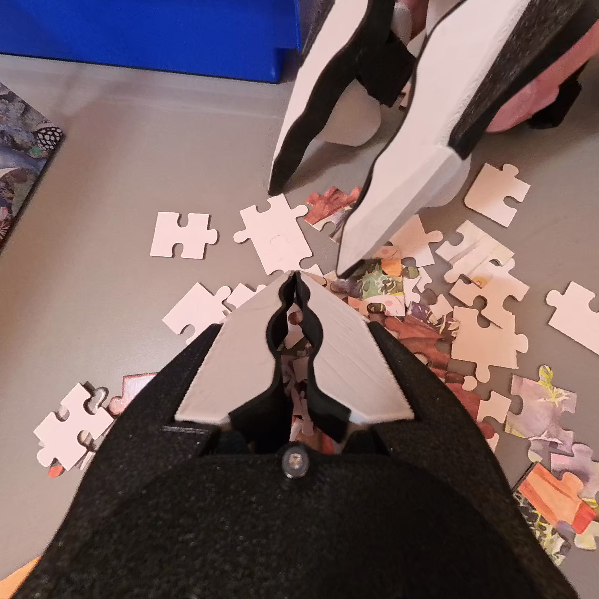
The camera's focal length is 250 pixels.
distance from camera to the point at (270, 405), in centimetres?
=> 7.0 cm
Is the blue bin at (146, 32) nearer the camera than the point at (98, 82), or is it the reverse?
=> the blue bin at (146, 32)
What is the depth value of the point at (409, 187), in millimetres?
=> 90 mm
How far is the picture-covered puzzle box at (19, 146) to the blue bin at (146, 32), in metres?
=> 0.111 m
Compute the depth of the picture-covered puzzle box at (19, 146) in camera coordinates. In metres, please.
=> 0.162 m
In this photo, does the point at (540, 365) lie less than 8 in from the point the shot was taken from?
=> yes
